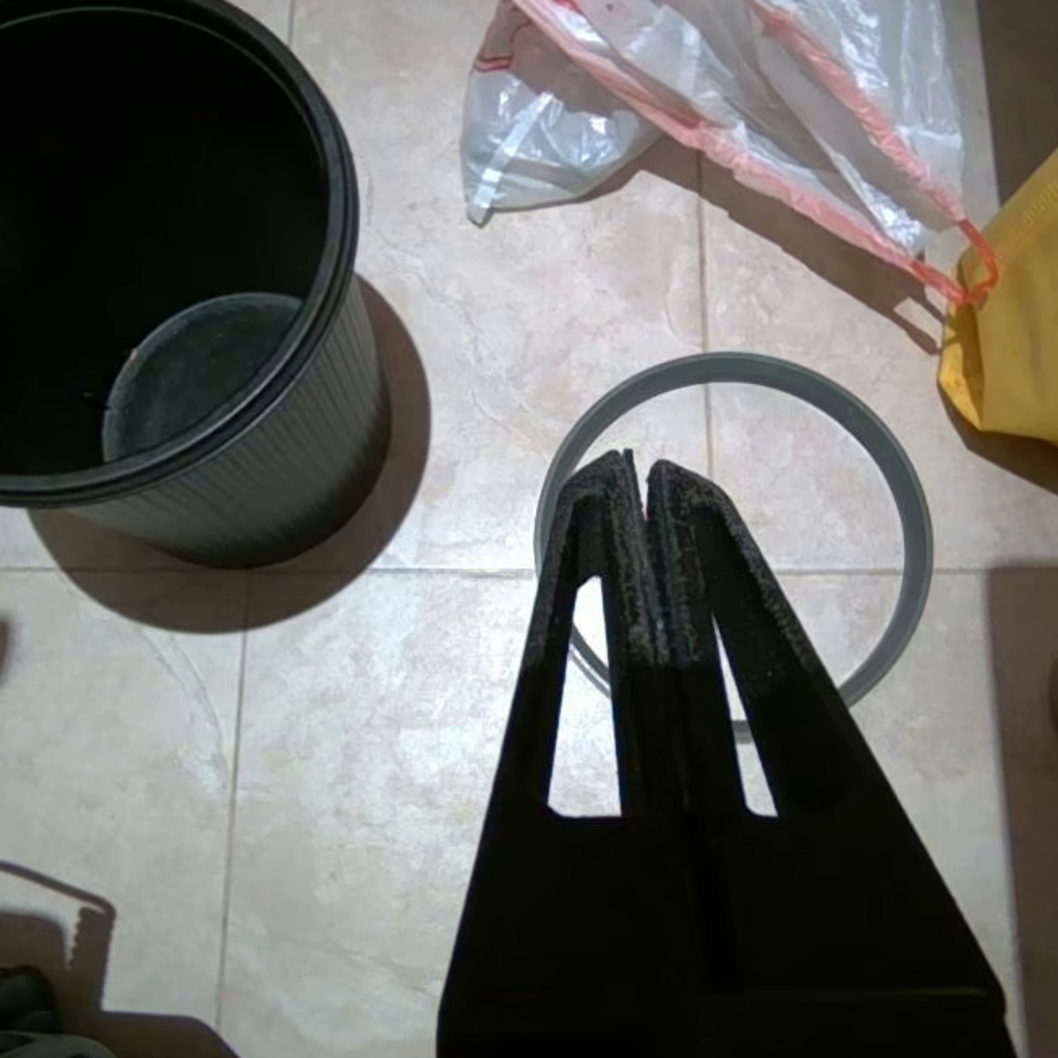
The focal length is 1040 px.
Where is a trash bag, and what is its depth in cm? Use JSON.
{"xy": [768, 47], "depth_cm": 59.5}
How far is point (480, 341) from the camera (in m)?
0.704
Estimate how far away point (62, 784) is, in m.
0.643
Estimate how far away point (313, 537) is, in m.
0.657
